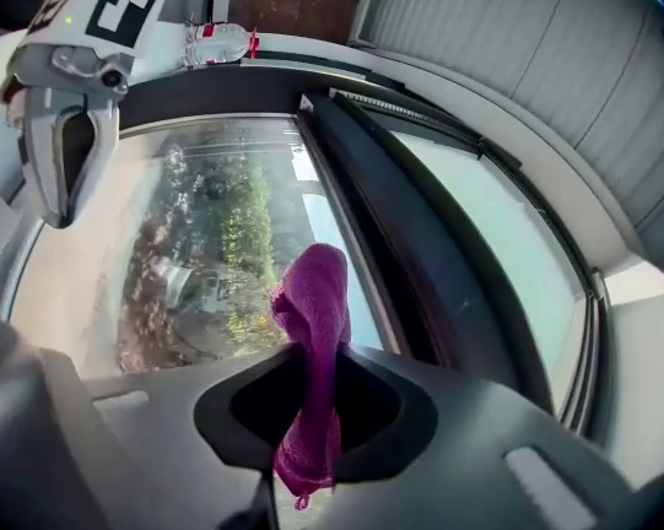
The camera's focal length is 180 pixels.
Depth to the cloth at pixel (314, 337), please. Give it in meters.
Approximately 0.098 meters.
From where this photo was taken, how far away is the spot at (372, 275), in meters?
I'd say 0.223 meters.
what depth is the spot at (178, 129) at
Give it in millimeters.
Roughly 330 millimeters.
